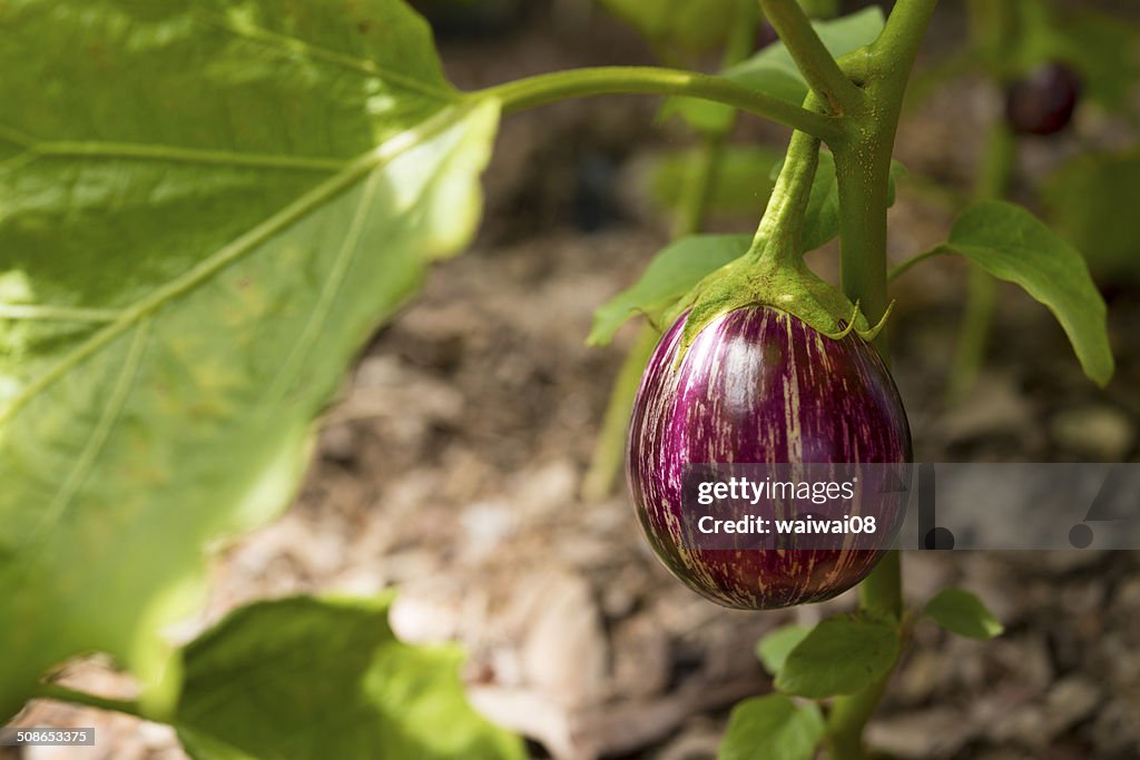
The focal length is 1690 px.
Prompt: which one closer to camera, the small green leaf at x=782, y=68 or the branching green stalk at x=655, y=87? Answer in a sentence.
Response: The branching green stalk sits closer.

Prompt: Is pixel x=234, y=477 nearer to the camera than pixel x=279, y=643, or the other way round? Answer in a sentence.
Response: It's pixel x=234, y=477.

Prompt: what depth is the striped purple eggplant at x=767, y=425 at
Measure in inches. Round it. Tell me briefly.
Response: Close to 17 inches.

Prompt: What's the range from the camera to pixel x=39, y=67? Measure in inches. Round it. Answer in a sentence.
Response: Pixel x=39, y=67 sits about 17 inches away.

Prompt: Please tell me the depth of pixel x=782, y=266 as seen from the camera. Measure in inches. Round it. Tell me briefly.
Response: About 17 inches from the camera.

